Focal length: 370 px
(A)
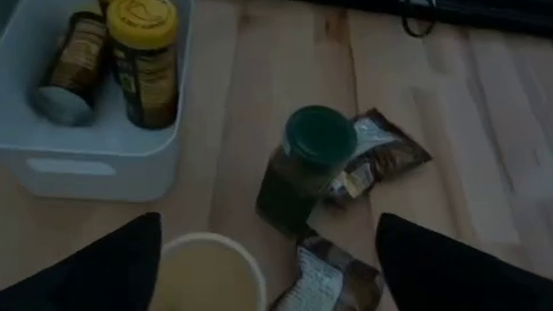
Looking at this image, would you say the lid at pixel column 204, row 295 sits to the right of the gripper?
no
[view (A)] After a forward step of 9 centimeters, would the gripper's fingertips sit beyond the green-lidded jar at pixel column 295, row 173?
no
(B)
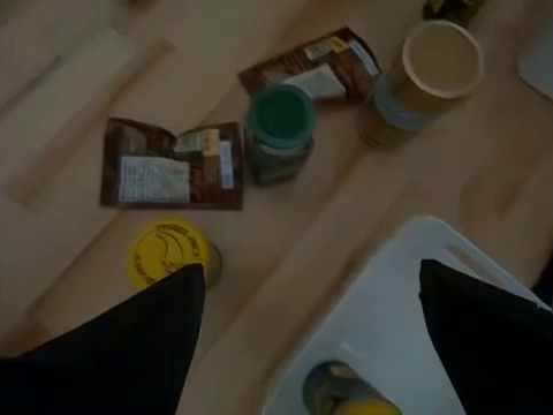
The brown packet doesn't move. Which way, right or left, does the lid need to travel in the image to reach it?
left
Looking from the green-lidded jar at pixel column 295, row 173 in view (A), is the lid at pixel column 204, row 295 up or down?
down
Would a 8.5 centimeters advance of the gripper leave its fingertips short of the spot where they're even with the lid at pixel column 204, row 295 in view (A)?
no
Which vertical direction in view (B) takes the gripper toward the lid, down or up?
up
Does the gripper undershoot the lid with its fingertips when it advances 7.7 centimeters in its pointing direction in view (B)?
yes
